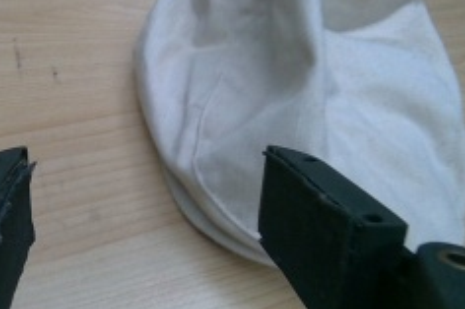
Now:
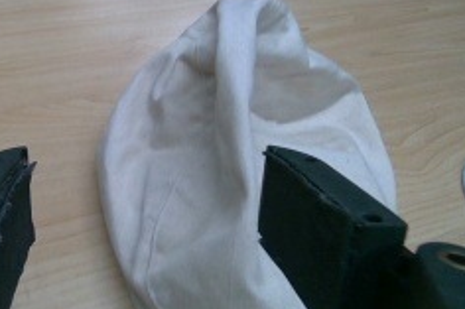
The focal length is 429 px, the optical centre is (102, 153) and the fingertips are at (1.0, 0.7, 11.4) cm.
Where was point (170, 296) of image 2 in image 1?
[220, 175]
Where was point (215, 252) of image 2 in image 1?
[276, 124]
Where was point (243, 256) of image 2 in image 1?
[309, 125]
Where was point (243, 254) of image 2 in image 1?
[309, 123]
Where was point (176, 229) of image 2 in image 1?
[225, 115]
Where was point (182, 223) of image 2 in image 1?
[232, 109]
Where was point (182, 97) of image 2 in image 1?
out of view
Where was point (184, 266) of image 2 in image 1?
[237, 144]
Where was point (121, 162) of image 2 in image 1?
[161, 57]
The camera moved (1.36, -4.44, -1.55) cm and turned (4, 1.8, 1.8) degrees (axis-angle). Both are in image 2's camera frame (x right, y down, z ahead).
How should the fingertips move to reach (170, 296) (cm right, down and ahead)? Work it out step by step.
Same point in image 1: (220, 175)
Lens distortion: small
Corrected for the turn = (220, 175) rotated by (-4, -1.8, -1.8) degrees = (207, 201)
Shift in y = 201 − 296 = -95 px
Pixels from centre = 201 − 153 = 48 px
Depth = (focal length × move down − pixels from centre × move ahead) / shift = (429 × (-4.44) − 48 × (-1.55)) / (-95) = (-1904.76 − (-74.4)) / (-95) = -1830.36 / (-95) = 19.3 cm
Right of the camera = (x − centre x) × depth / focal length = (170 − 102) × 19.3 / 429 = 3.1 cm
Down from the camera = (y − centre y) × depth / focal length = (296 − 153) × 19.3 / 429 = 6.4 cm
From the fingertips = (right, down, depth) − fingertips = (3.1, 6.4, 19.3) − (1.0, 0.7, 11.4) = (2.1, 5.7, 7.9) cm
Is that point where the fingertips would close? no
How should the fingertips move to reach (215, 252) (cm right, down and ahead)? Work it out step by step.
Same point in image 1: (276, 124)
Lens distortion: small
Corrected for the turn = (276, 124) rotated by (-4, -1.8, -1.8) degrees = (260, 149)
Shift in y = 149 − 252 = -103 px
Pixels from centre = 149 − 153 = -4 px
Depth = (focal length × move down − pixels from centre × move ahead) / shift = (429 × (-4.44) − (-4) × (-1.55)) / (-103) = (-1904.76 − 6.2) / (-103) = -1910.96 / (-103) = 18.6 cm
Right of the camera = (x − centre x) × depth / focal length = (215 − 102) × 18.6 / 429 = 4.9 cm
Down from the camera = (y − centre y) × depth / focal length = (252 − 153) × 18.6 / 429 = 4.3 cm
From the fingertips = (right, down, depth) − fingertips = (4.9, 4.3, 18.6) − (1.0, 0.7, 11.4) = (3.9, 3.6, 7.2) cm
Is that point where the fingertips would close? no
